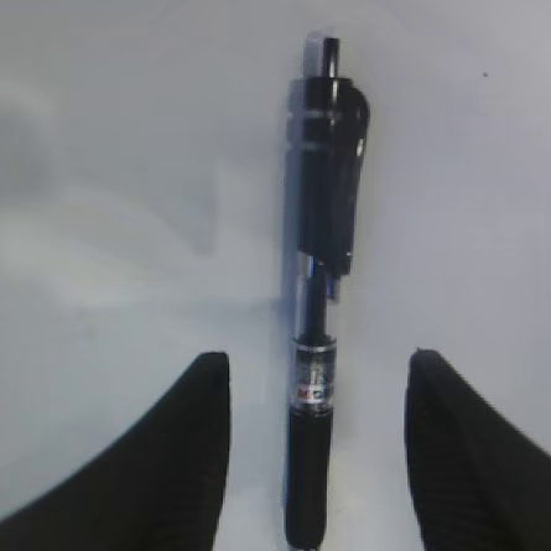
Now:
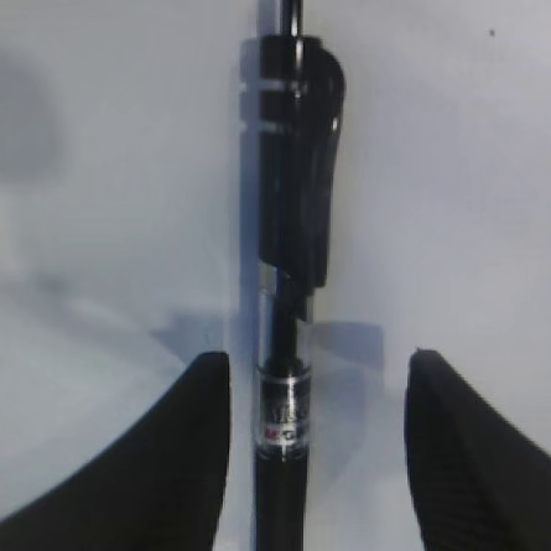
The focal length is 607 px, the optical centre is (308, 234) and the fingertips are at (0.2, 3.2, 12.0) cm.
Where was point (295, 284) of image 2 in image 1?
[326, 270]
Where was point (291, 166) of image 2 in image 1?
[326, 176]
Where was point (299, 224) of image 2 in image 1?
[330, 222]
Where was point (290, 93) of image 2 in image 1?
[327, 120]
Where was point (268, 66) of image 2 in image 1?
[310, 100]
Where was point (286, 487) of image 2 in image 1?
[314, 439]
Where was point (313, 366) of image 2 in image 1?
[338, 338]
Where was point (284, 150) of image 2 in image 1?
[320, 164]
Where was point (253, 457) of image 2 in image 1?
[287, 414]
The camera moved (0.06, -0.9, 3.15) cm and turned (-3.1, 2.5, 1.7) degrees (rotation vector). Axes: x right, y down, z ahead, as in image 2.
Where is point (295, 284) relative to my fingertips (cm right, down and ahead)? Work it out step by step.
In image 1: (326, 270)
Lens distortion: small
Corrected for the turn = (326, 270) rotated by (3.1, -2.5, -1.7) degrees = (300, 237)
Parallax in y = 237 - 284 = -47 px
Pixels from centre = 237 - 234 = 3 px
Depth = (focal length * move down - pixels from centre * move ahead) / parallax = (607 * (-0.9) - 3 * 3.15) / (-47) = (-546.3 - 9.45) / (-47) = -555.75 / (-47) = 11.8 cm
Right of the camera = (x - centre x) * depth / focal length = (295 - 308) * 11.8 / 607 = -0.3 cm
Down from the camera = (y - centre y) * depth / focal length = (284 - 234) * 11.8 / 607 = 1.0 cm
From the fingertips = (right, down, depth) - fingertips = (-0.3, 1.0, 11.8) - (0.2, 3.2, 12.0) = (-0.5, -2.2, -0.2) cm
Between the fingers? no
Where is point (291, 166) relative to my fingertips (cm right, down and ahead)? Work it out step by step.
In image 1: (326, 176)
Lens distortion: small
Corrected for the turn = (326, 176) rotated by (3.1, -2.5, -1.7) degrees = (297, 143)
Parallax in y = 143 - 166 = -23 px
Pixels from centre = 143 - 234 = -91 px
Depth = (focal length * move down - pixels from centre * move ahead) / parallax = (607 * (-0.9) - (-91) * 3.15) / (-23) = (-546.3 - (-286.65)) / (-23) = -259.65 / (-23) = 11.3 cm
Right of the camera = (x - centre x) * depth / focal length = (291 - 308) * 11.3 / 607 = -0.3 cm
Down from the camera = (y - centre y) * depth / focal length = (166 - 234) * 11.3 / 607 = -1.3 cm
From the fingertips = (right, down, depth) - fingertips = (-0.3, -1.3, 11.3) - (0.2, 3.2, 12.0) = (-0.5, -4.5, -0.7) cm
Between the fingers? no
